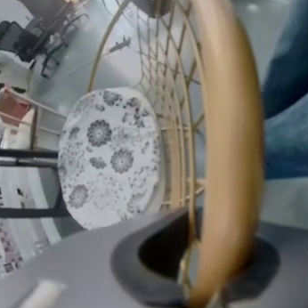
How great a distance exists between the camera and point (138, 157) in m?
0.353

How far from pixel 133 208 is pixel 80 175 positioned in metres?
0.237

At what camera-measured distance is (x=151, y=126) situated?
0.333 metres

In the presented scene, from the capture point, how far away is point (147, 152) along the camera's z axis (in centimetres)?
33.6

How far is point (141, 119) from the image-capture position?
35.1cm

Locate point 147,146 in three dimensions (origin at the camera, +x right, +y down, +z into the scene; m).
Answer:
(-0.017, -0.019, 0.340)

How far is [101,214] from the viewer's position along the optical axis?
37.5 cm

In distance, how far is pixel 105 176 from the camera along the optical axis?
0.413 meters

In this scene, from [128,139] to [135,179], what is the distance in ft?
0.363

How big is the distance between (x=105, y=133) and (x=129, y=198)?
0.207m

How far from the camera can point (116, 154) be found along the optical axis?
399 mm

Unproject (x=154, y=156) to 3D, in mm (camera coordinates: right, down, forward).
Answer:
(1, 5, 321)

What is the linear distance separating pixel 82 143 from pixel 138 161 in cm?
23.7

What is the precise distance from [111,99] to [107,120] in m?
0.065

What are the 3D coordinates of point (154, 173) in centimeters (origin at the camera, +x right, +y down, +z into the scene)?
(0.0, 4.4, 31.4)

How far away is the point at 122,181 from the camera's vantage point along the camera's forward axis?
377 millimetres

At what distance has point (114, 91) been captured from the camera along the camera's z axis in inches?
14.63

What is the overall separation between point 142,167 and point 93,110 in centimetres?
25.3
